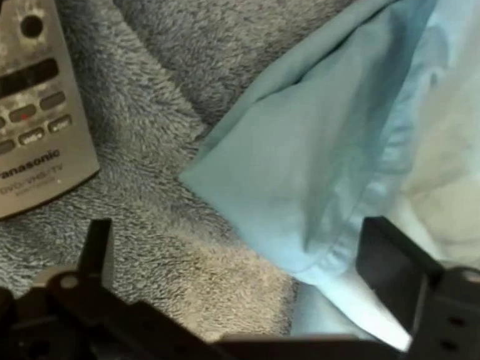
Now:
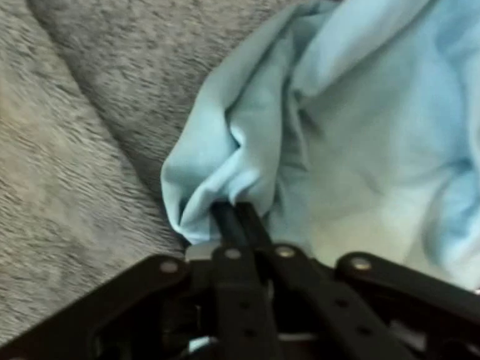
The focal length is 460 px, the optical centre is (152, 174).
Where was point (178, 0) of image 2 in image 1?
[264, 1]
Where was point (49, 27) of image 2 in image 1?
[156, 54]
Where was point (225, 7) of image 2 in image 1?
out of view
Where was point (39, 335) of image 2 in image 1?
on the gripper
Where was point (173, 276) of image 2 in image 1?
on the gripper
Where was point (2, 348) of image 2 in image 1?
on the gripper
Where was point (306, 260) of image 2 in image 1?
on the gripper
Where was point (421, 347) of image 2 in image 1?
on the gripper
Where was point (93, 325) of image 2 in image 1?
on the gripper
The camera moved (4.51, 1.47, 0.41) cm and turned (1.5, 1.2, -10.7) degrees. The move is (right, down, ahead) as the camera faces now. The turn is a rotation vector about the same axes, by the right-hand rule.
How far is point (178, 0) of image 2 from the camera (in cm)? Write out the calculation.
Match in image 1: (264, 1)
Lens distortion: small
With the camera's turn undone = (264, 1) rotated by (-1.5, -1.2, 10.7) degrees = (282, 38)
Shift in x = 282 - 178 = 104 px
Pixels from centre = 282 - 152 = 130 px
Depth = (focal length * move right - pixels from centre * move ahead) / shift = (460 * 4.51 - 130 * 0.41) / 104 = (2074.6 - 53.3) / 104 = 2021.3 / 104 = 19.4 cm
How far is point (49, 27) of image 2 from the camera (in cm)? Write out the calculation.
Match in image 1: (156, 54)
Lens distortion: small
With the camera's turn undone = (156, 54) rotated by (-1.5, -1.2, 10.7) degrees = (167, 69)
Shift in x = 167 - 49 = 118 px
Pixels from centre = 167 - 152 = 15 px
Depth = (focal length * move right - pixels from centre * move ahead) / shift = (460 * 4.51 - 15 * 0.41) / 118 = (2074.6 - 6.15) / 118 = 2068.45 / 118 = 17.5 cm
